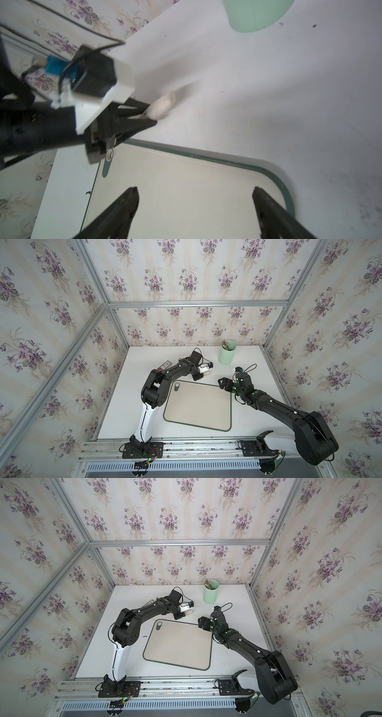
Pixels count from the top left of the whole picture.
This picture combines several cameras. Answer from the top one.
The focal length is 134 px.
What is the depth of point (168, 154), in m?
0.24
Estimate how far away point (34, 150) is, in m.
0.16
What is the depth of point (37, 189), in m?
0.52
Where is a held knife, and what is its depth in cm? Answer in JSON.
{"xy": [163, 105], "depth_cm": 22.8}
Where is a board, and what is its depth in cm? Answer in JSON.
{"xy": [185, 165], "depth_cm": 21.5}
